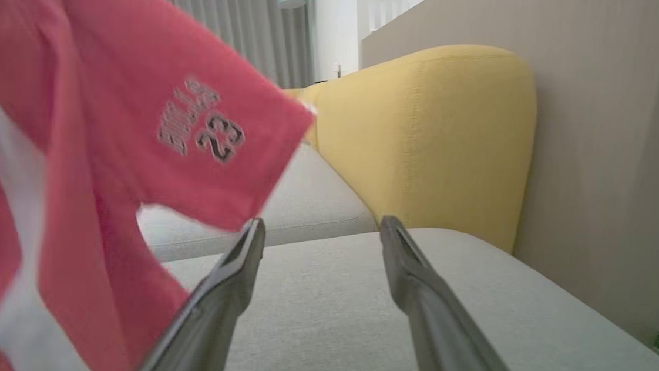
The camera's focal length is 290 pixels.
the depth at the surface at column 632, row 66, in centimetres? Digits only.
45.1
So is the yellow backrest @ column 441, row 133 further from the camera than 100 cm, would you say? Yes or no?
no
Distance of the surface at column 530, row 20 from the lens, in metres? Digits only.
0.627
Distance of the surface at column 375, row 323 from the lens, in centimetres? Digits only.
28.2
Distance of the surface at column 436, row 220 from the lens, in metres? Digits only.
0.621
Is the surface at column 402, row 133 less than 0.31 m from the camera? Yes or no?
no
